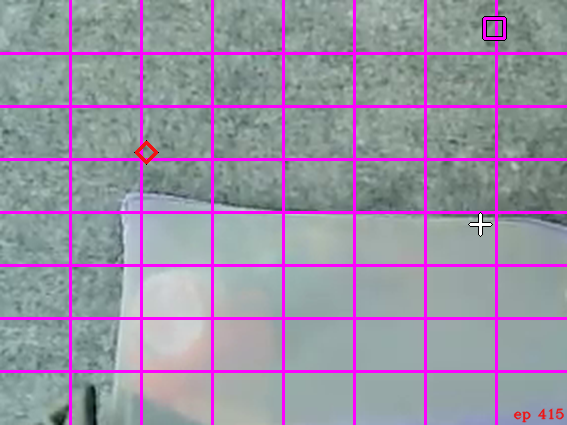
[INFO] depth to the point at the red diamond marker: 295 millimeters
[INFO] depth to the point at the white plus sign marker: 286 millimeters
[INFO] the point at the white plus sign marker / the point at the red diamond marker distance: 107 millimeters
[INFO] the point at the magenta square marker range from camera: 319 millimeters
